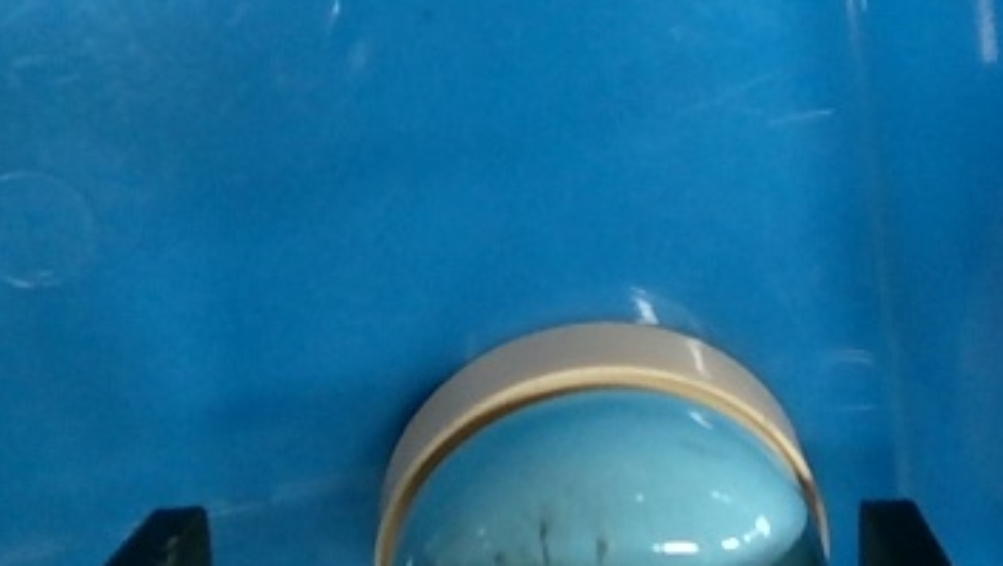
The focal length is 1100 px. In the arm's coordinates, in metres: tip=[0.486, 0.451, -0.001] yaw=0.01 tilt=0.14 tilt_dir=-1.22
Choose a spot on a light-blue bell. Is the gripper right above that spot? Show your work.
Light-blue bell: pixel (600, 533)
Spot straight below the gripper: (534, 524)
Offset right in the image: about 0.008 m
Offset up in the image: about 0.019 m
Image right, in the arm's axes = (cos(yaw), sin(yaw)) = (cos(0.01), sin(0.01)) = (1.000, 0.010)
Image up, in the arm's axes = (-sin(yaw), cos(yaw)) = (-0.010, 1.000)
Move = offset right * image right + offset up * image up = 0.008 * (1.000, 0.010) + 0.019 * (-0.010, 1.000) = (0.008, 0.019) m
New position = tip + move = (0.486, 0.451) + (0.008, 0.019) = (0.494, 0.470) m
Distance to move = sqrt(0.008^2 + 0.019^2) = 0.021 m
Lined up (within 0.02 m)? 0.021 >= 0.02, so no
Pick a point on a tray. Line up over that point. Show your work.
Tray: pixel (259, 7)
Spot straight below the gripper: (534, 524)
Offset right in the image: about -0.033 m
Offset up in the image: about 0.078 m
Image right, in the arm's axes = (cos(yaw), sin(yaw)) = (cos(0.01), sin(0.01)) = (1.000, 0.010)
Image up, in the arm's axes = (-sin(yaw), cos(yaw)) = (-0.010, 1.000)
Move = offset right * image right + offset up * image up = -0.033 * (1.000, 0.010) + 0.078 * (-0.010, 1.000) = (-0.034, 0.078) m
New position = tip + move = (0.486, 0.451) + (-0.034, 0.078) = (0.452, 0.529) m
Distance to move = sqrt((-0.034)^2 + 0.078^2) = 0.085 m
Lined up already (within 0.02 m)? 0.085 >= 0.02, so no
